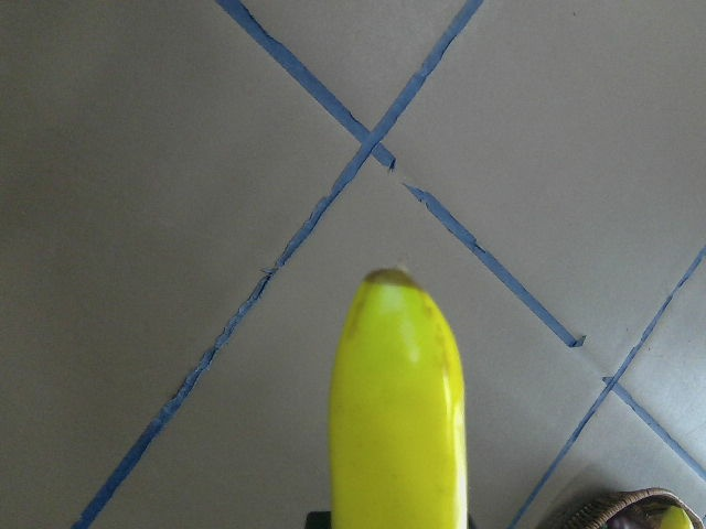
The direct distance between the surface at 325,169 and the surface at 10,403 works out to 23.2 centimetres.
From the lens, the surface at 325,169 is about 33.7 centimetres away.
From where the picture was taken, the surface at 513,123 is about 39.5 centimetres away.
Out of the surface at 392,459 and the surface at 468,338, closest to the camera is the surface at 392,459.
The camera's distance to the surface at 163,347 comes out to 32.2 centimetres.
